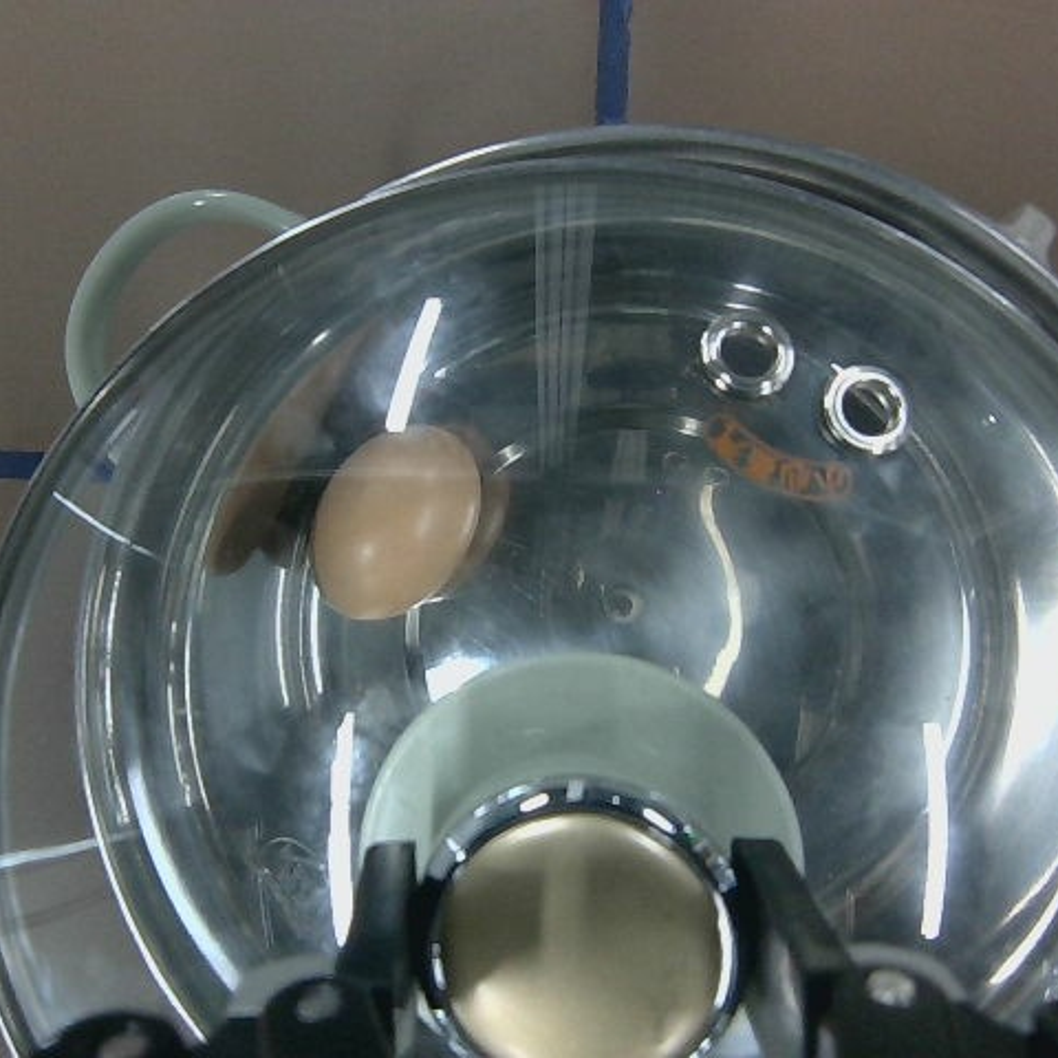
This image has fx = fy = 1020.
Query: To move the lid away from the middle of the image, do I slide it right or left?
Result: right
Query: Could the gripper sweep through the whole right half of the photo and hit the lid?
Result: yes
